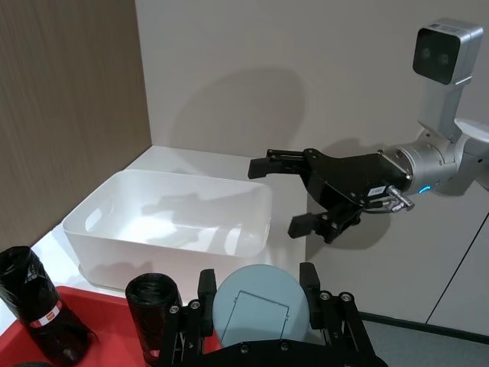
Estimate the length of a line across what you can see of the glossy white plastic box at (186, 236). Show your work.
Real size ~ 33.0 cm
Endpoints: (62, 222), (264, 246)
Size in the image = sqrt((264 - 62)**2 + (246 - 222)**2) = 203 px
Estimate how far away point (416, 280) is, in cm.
100.3
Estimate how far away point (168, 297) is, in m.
0.271
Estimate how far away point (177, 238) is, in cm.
58.1
